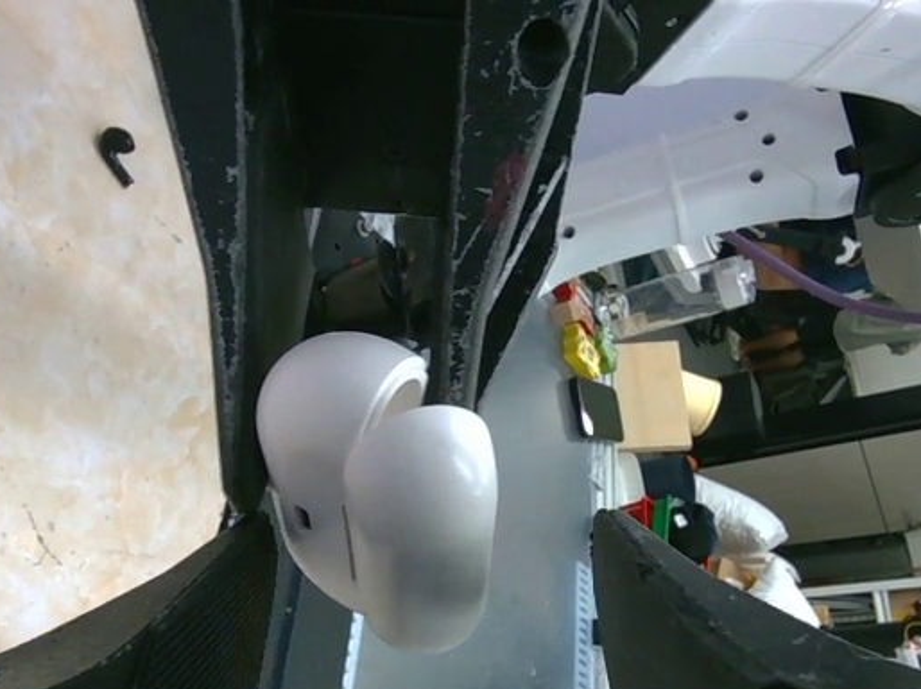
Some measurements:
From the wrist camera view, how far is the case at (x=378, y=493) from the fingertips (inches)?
~1.4 inches

